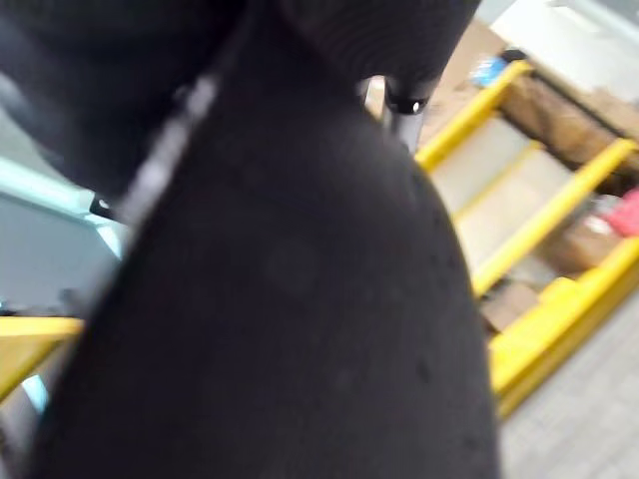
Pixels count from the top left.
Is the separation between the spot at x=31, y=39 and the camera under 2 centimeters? nope
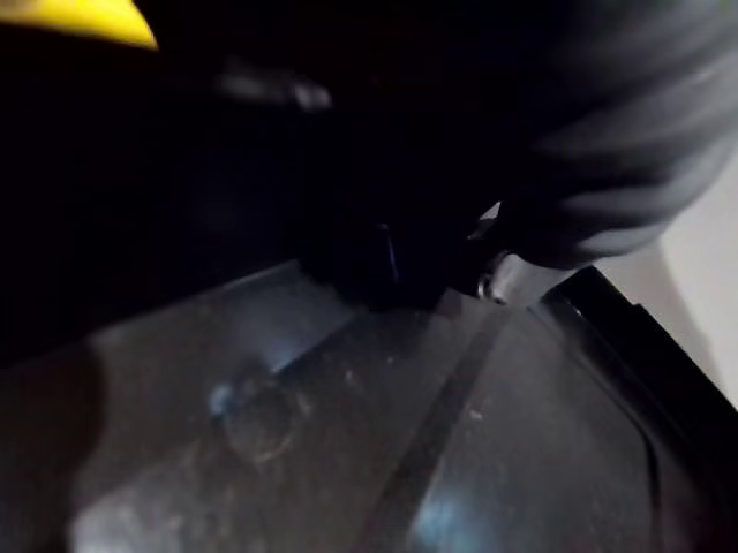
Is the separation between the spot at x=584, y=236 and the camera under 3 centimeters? nope
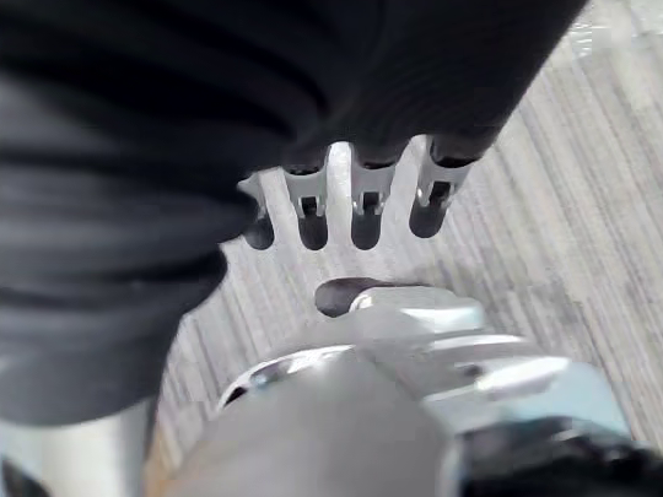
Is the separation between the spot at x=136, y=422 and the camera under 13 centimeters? yep
